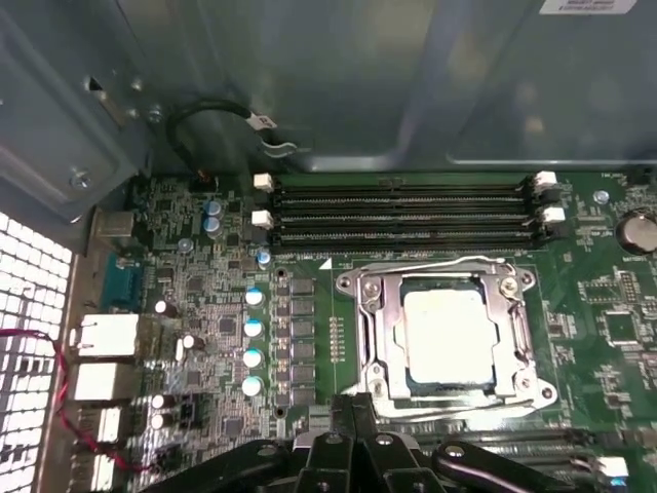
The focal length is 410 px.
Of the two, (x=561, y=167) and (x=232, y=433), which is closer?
(x=232, y=433)

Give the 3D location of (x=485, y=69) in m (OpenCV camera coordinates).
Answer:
(0.063, -0.072, 0.160)

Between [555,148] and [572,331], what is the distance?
96mm

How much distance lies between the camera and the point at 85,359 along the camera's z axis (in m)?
0.167

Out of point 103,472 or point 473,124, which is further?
point 473,124

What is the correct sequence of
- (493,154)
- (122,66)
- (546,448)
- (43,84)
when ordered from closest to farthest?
(43,84) → (122,66) → (546,448) → (493,154)

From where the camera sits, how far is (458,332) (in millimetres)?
195

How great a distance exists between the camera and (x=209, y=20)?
13.7 cm

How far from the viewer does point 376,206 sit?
22.0 cm

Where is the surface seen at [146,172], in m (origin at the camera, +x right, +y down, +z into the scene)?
(-0.081, -0.036, 0.182)

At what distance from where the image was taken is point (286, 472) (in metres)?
0.101

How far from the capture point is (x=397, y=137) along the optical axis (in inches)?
8.05

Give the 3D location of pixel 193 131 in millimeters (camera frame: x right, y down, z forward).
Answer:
(-62, -56, 188)

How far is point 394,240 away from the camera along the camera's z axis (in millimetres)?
215

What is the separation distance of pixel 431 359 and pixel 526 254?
8.1cm

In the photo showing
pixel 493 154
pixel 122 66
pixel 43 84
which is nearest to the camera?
pixel 43 84

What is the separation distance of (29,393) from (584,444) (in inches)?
9.03

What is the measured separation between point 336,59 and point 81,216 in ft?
0.419

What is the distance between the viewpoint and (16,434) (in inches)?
5.42

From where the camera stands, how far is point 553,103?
0.179m

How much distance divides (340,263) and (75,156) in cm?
12.5

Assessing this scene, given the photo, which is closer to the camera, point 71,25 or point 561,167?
point 71,25

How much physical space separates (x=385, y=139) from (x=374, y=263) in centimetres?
6.4
